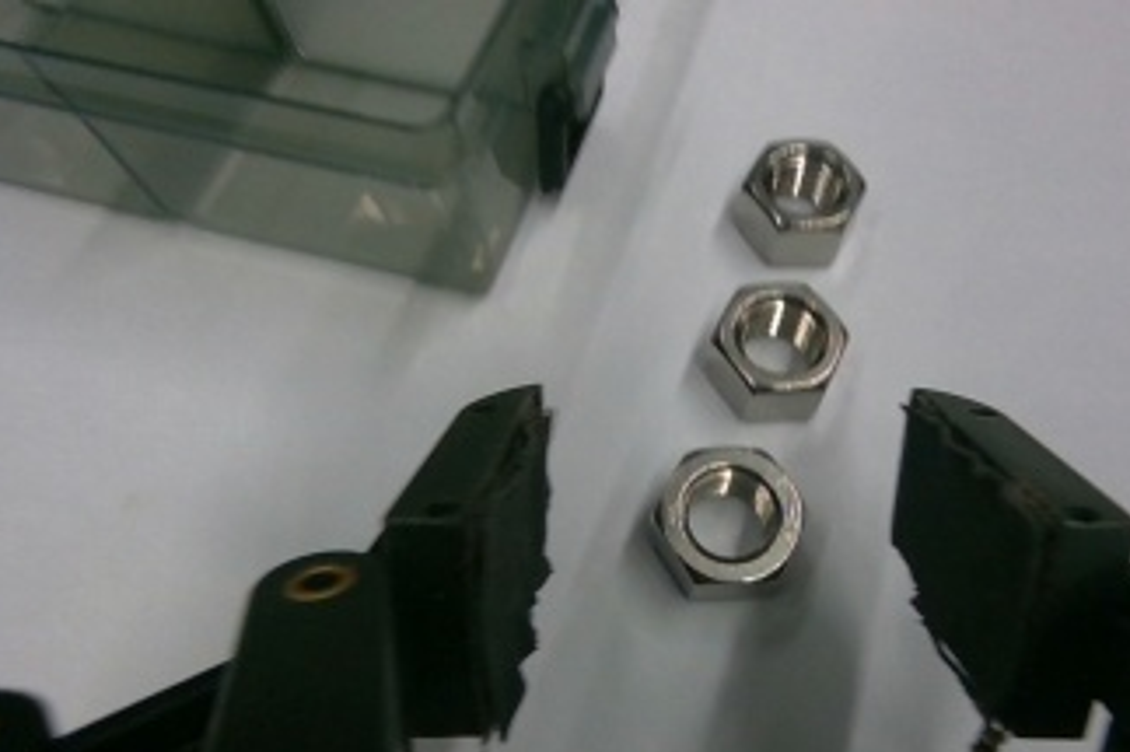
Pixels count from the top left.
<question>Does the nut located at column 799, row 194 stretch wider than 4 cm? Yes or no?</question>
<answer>No</answer>
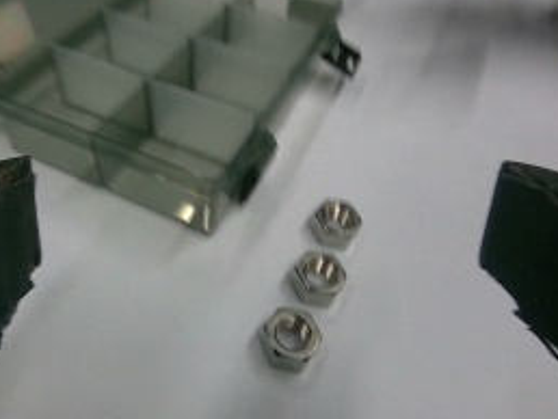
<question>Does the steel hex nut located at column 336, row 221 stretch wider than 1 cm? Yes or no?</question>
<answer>Yes</answer>
